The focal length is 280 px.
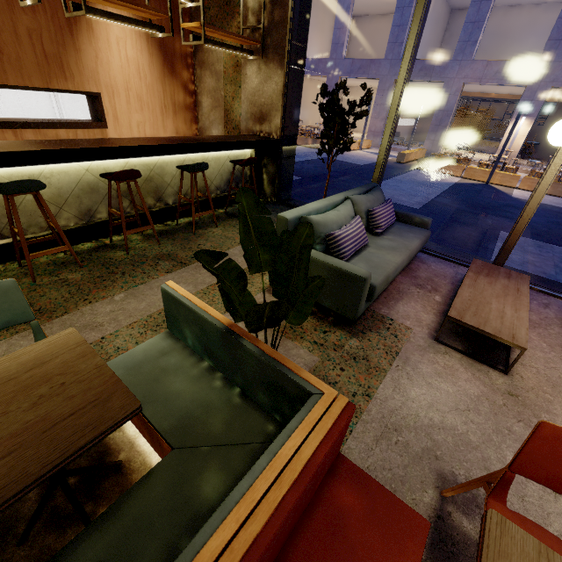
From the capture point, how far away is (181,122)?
6137 mm

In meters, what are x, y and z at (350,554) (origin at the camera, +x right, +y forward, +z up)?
(0.25, 1.03, -1.00)

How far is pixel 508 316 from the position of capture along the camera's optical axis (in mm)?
2605

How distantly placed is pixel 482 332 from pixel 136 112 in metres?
6.52

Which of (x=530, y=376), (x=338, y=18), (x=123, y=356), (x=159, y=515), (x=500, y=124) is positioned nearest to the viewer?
(x=159, y=515)

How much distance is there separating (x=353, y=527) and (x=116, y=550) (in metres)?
0.86

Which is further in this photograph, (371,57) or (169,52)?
(371,57)

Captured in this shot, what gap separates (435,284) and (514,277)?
0.82 metres

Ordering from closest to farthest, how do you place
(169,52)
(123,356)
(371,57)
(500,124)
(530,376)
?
1. (123,356)
2. (530,376)
3. (169,52)
4. (500,124)
5. (371,57)

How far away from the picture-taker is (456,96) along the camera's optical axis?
16.3 meters

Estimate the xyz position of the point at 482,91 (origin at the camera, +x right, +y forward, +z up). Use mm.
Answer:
(13851, 19312, 13006)

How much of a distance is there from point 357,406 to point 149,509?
1433mm

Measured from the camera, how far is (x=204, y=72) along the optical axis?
5766 mm

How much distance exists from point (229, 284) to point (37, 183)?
2.58 meters

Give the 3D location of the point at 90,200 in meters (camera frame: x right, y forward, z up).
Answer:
(-2.49, 3.68, 1.05)

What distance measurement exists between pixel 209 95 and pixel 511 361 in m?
6.76

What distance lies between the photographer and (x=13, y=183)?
2.51 m

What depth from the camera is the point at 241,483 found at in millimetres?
875

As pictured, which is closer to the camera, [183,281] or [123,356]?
[123,356]

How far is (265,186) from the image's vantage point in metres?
5.89

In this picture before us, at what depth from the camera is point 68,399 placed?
42.6 inches

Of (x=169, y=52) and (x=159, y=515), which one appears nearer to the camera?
(x=159, y=515)

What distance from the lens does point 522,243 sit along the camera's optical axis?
20.7 ft
